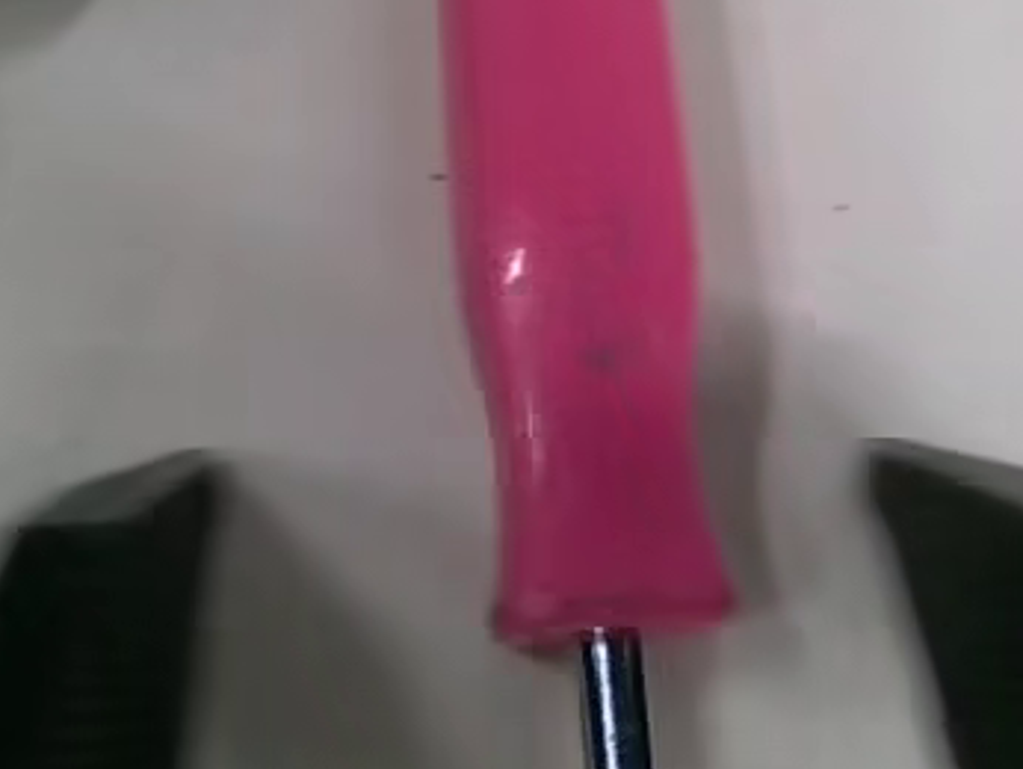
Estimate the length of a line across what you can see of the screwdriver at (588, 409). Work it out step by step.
Real size: about 1.7 cm
Edges: (488, 420), (693, 398)
Size in the image = sqrt((693 - 488)^2 + (420 - 398)^2) = 206 px
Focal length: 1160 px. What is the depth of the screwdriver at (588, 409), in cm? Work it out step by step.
Distance = focal length * real size / size in the image = 1160 * 1.7 / 206 = 9.6 cm
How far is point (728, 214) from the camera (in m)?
0.107
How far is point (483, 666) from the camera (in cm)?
9.6
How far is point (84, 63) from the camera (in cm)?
11.0
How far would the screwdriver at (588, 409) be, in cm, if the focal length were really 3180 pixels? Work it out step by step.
Distance = focal length * real size / size in the image = 3180 * 1.7 / 206 = 26.2 cm
